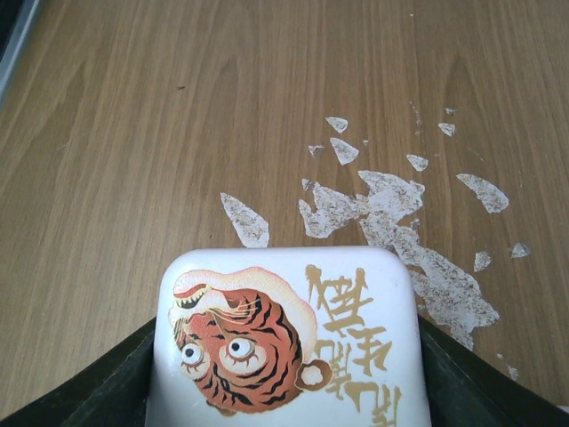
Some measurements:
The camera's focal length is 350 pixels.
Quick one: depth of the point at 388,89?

20 cm.

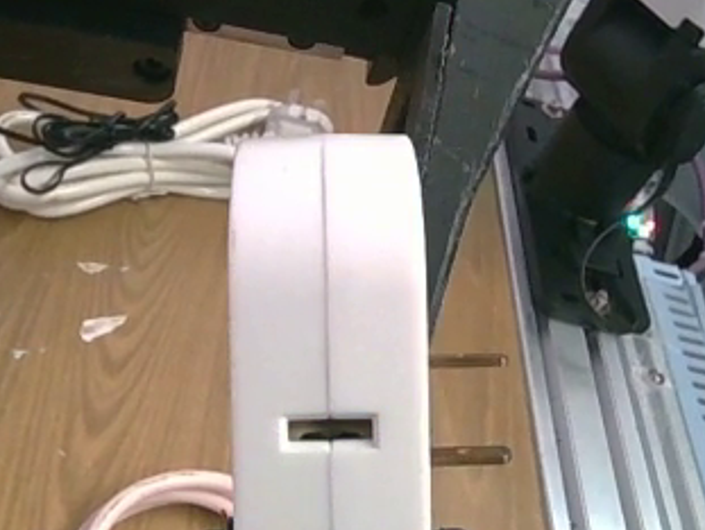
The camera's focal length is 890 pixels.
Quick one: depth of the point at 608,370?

48 cm.

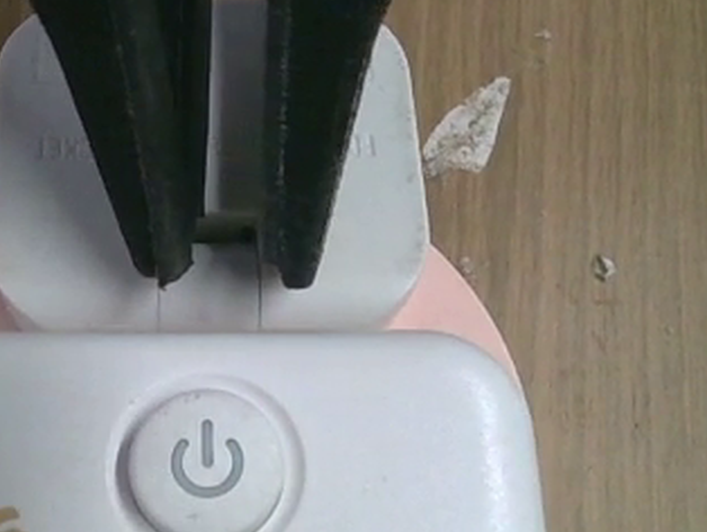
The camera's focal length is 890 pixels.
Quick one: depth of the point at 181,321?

12 cm.

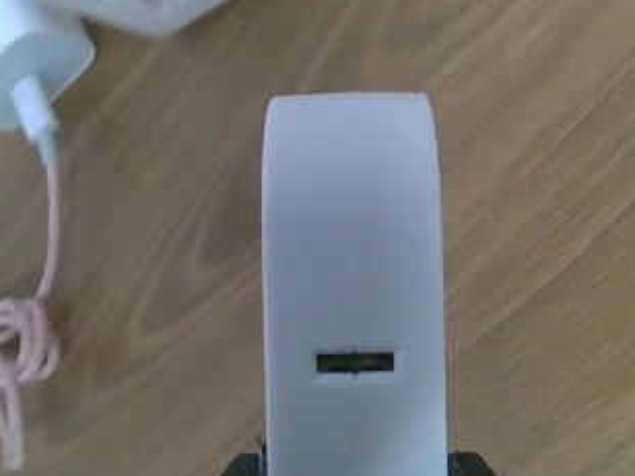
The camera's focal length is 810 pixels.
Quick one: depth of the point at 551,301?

16 cm.

